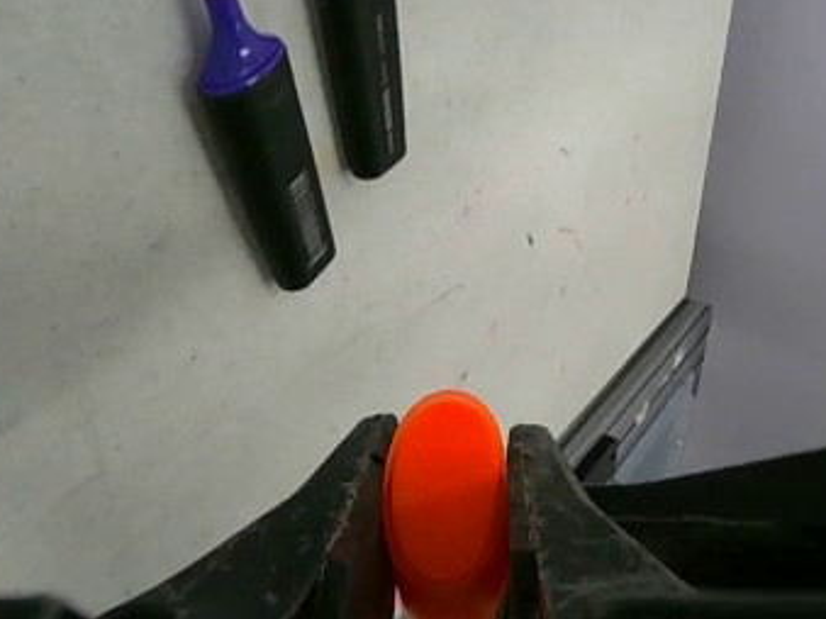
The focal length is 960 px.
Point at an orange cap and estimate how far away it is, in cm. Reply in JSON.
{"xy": [447, 498], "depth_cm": 11.7}
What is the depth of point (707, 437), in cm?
85.7
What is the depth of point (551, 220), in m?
0.47
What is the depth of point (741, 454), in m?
0.85
